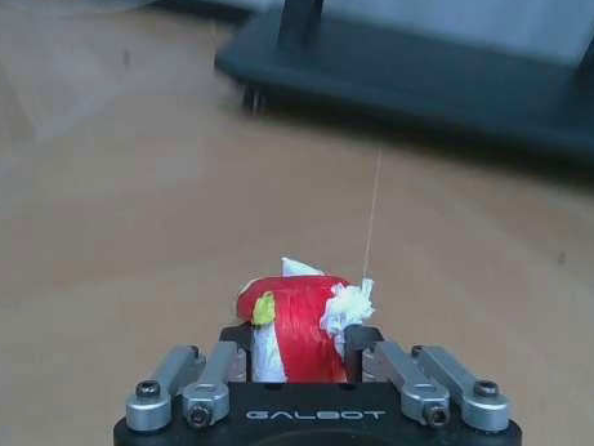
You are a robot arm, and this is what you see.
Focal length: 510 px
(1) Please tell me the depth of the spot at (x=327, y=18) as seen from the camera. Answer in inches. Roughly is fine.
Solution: about 37 inches
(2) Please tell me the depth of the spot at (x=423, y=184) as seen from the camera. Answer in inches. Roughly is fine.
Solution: about 25 inches
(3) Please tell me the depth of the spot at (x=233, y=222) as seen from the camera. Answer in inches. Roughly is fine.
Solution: about 20 inches
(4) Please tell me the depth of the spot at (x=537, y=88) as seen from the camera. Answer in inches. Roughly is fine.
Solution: about 31 inches
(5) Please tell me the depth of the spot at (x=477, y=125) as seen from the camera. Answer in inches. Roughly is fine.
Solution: about 26 inches
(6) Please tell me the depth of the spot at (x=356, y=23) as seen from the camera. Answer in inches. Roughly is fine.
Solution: about 37 inches
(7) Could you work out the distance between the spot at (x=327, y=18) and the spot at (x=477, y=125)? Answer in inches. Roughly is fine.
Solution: about 16 inches
